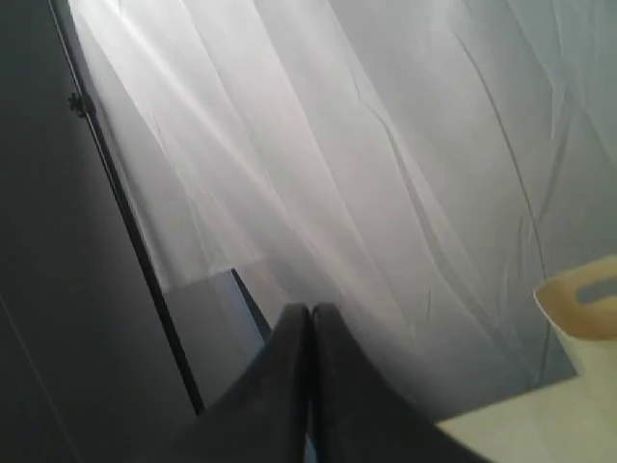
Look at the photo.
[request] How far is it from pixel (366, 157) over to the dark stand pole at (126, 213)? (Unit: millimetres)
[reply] Straight line: 474 millimetres.
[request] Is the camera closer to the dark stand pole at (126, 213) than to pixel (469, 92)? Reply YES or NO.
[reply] NO
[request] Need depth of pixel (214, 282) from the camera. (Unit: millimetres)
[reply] Depth: 1016 millimetres.
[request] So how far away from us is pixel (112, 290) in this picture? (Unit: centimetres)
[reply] Estimated at 99.8 centimetres.
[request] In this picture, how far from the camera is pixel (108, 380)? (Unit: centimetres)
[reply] It's roughly 102.1 centimetres from the lens.
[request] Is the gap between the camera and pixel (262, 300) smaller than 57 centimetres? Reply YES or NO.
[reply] NO
